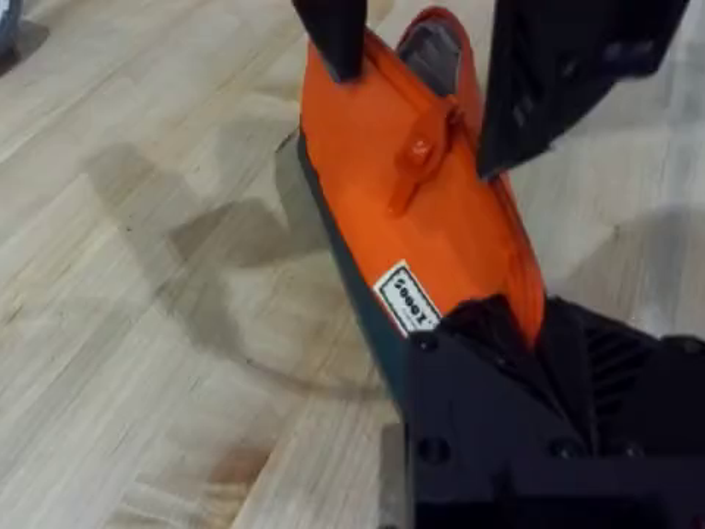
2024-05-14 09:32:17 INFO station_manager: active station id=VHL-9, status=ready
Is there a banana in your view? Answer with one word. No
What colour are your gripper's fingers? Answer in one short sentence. Your question is about my gripper's fingers, and they are black.
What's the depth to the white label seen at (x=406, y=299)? 0.211 m.
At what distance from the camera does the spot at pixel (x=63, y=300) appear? 0.276 m.
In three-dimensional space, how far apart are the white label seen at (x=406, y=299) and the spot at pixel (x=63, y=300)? 0.175 m.
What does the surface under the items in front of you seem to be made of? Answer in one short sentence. It seems to be made of light wood.
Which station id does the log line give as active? VHL-9
